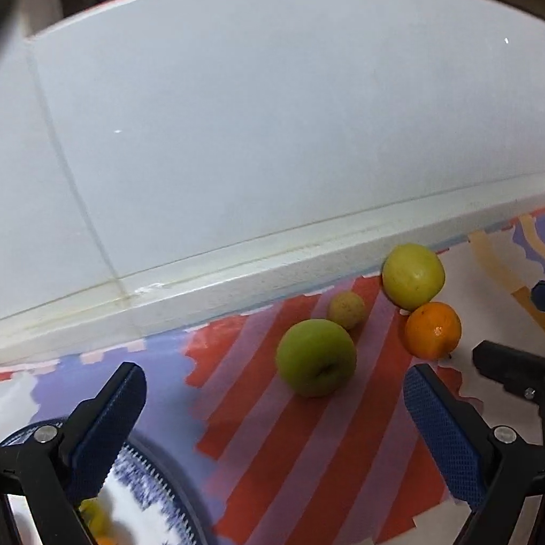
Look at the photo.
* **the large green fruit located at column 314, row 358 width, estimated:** 4.6 centimetres
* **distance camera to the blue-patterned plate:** 13.6 centimetres
